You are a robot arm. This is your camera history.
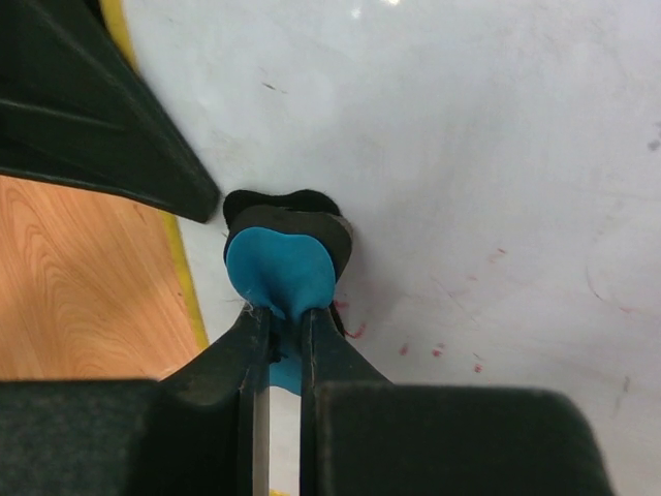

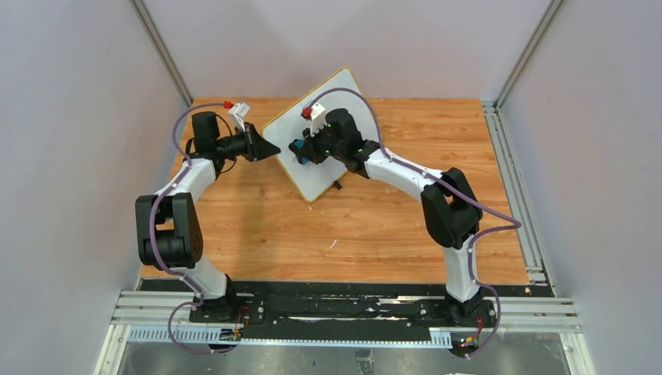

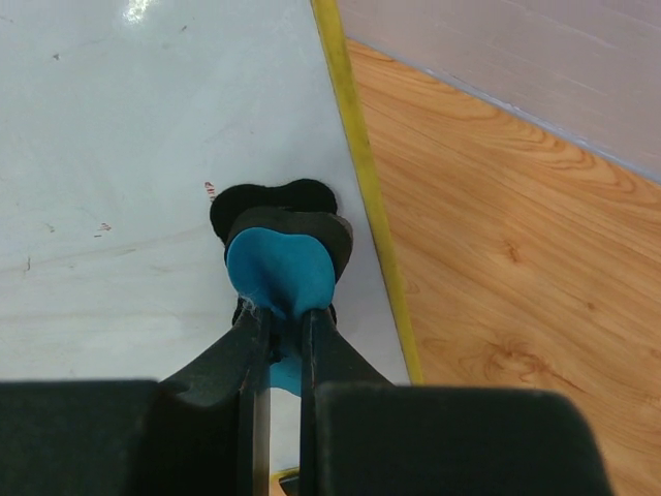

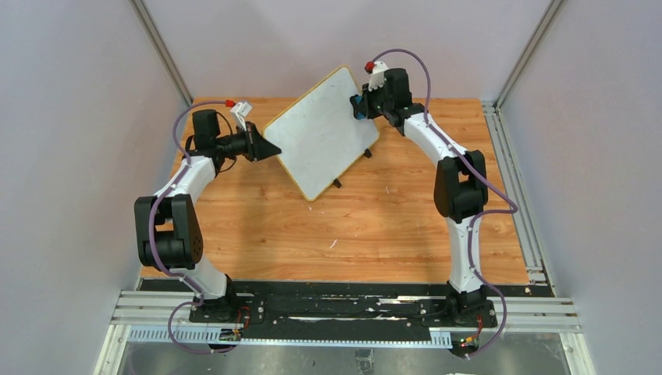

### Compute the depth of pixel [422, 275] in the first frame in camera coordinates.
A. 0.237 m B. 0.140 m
B.

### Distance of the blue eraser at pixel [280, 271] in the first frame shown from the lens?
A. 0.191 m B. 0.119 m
B.

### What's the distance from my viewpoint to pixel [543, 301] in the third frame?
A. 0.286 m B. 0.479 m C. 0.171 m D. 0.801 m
A.

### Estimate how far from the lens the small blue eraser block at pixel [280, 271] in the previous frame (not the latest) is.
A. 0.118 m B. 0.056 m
A.

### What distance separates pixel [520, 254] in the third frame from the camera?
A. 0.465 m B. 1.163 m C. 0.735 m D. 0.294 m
D.

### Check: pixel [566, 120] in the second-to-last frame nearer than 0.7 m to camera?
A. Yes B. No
A.

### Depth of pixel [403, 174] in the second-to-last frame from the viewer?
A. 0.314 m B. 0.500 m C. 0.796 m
A.

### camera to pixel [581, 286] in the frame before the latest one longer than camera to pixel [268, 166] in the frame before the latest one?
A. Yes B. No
A.

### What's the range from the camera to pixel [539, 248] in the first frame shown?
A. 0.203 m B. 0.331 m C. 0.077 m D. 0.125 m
D.

